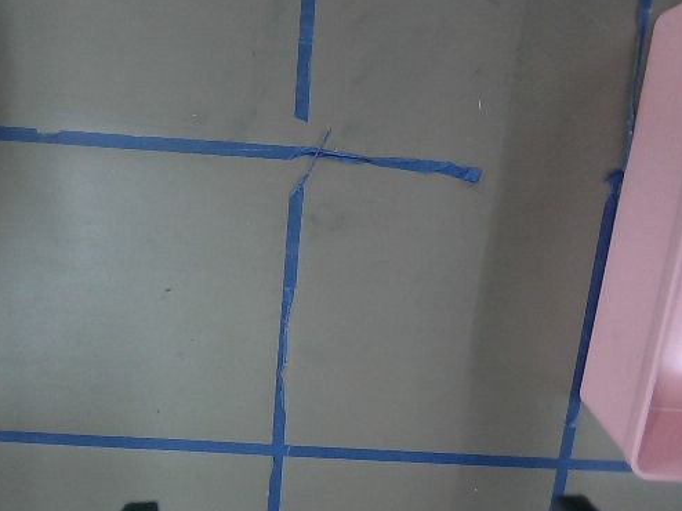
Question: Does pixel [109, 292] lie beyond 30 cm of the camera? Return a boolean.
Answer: True

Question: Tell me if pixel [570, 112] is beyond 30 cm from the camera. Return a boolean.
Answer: True

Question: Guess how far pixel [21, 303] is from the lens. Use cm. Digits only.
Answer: 47.4

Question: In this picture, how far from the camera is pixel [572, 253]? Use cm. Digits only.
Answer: 50.1

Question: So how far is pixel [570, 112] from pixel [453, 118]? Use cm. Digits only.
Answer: 8.6

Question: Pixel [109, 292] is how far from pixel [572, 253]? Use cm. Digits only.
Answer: 35.4

